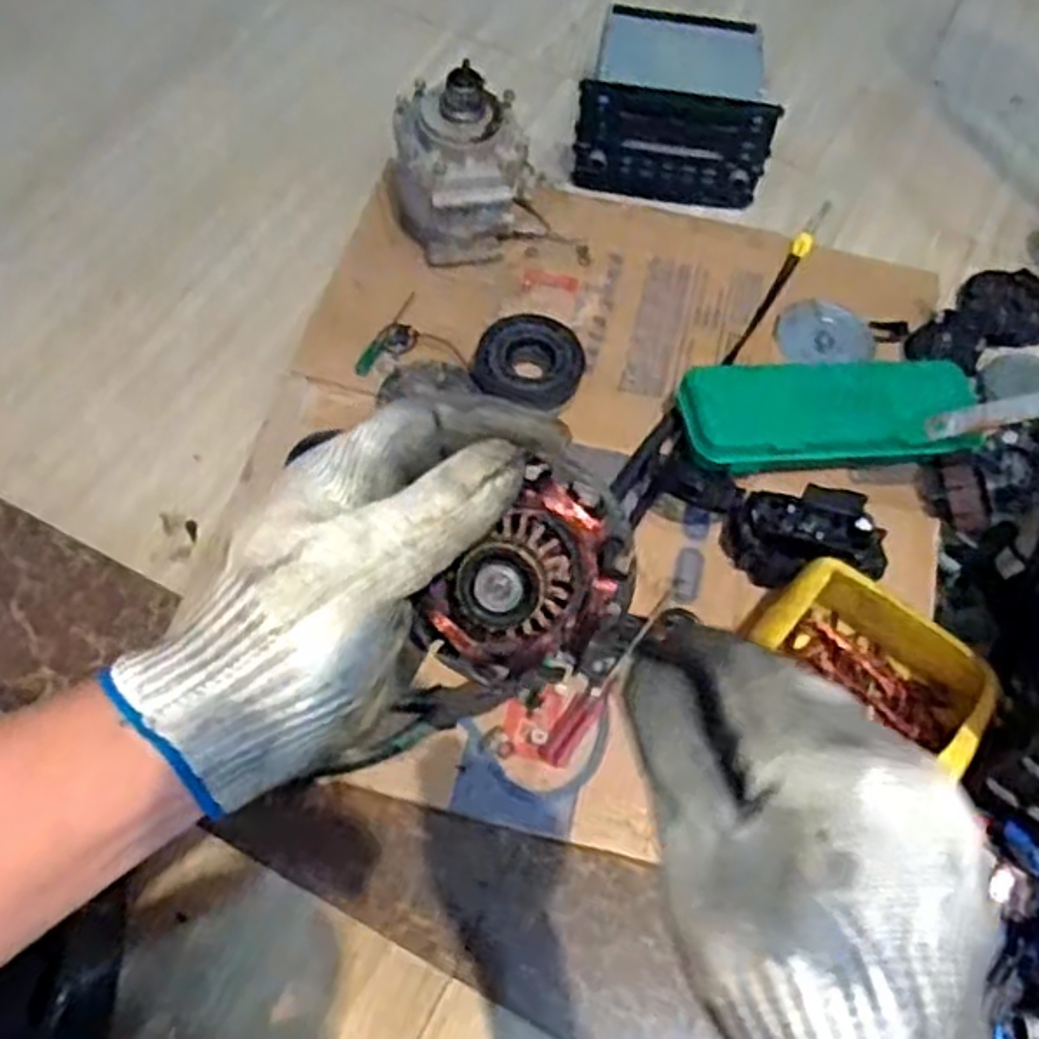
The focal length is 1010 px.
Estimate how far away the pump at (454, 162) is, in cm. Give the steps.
Opposite edges: (463, 60), (462, 265)
Real size ≈ 21.2 cm
Size in pixels = sqrt((463 - 462)^2 + (265 - 60)^2) = 205 px
Distance = focal length * real size / size in pixels = 1010 * 21.2 / 205 = 104.4 cm
